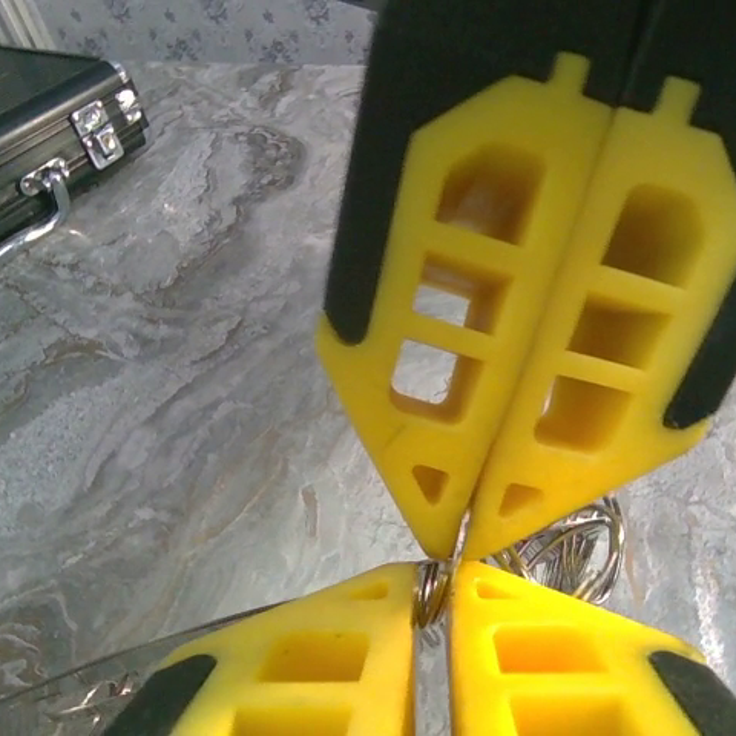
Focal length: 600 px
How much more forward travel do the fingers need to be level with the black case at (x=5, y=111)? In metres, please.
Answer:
The remaining forward travel before the fingers are even with the black case at (x=5, y=111) is 0.339 m.
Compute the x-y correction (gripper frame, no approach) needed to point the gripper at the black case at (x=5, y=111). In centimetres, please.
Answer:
The sideways and vertical offset from the gripper's axis to the black case at (x=5, y=111) is 26.8 cm left and 5.7 cm up.
